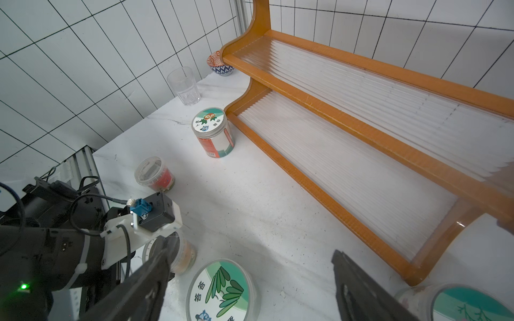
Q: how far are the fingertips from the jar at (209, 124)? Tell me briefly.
Around 35.2 centimetres, I'd say.

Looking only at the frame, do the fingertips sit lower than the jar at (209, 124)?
Yes.

